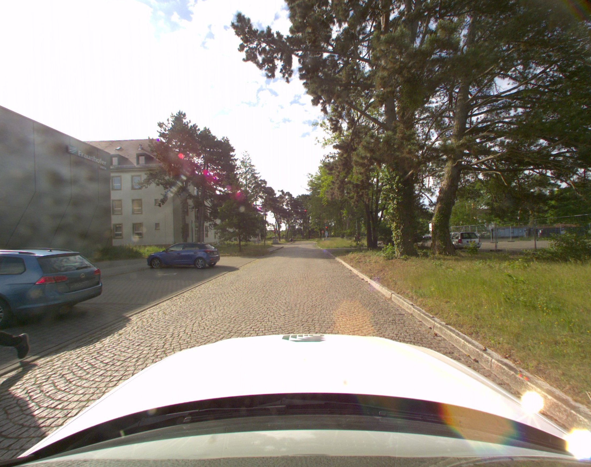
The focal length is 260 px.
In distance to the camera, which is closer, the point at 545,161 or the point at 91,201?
the point at 545,161

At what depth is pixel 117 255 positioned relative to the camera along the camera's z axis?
21.2 m

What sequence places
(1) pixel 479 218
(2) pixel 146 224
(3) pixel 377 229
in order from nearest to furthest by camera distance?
(3) pixel 377 229, (2) pixel 146 224, (1) pixel 479 218

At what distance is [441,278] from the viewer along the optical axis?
20.6 ft

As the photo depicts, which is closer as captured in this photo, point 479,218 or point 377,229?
point 377,229

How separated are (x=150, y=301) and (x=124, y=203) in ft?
122

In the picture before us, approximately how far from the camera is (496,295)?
15.6ft

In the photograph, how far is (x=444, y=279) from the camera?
611cm

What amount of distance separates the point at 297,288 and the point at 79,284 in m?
5.21

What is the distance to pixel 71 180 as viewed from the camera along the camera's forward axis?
21490 mm

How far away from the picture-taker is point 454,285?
18.7ft

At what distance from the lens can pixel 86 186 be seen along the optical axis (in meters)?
22.7

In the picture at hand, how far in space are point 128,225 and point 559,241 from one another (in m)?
44.3

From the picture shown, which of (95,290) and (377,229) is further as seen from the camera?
(377,229)

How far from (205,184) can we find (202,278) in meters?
26.8

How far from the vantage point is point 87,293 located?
5844mm

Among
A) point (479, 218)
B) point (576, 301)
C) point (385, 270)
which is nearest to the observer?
point (576, 301)

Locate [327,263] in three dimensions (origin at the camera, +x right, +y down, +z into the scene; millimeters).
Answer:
(1877, 1704, 14944)

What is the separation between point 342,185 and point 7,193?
21.1 metres

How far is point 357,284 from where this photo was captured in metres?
8.41

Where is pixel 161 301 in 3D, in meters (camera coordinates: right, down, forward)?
(-3.68, 1.86, 7.16)

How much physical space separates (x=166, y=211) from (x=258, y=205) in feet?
107

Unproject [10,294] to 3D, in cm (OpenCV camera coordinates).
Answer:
(-383, 81, 354)
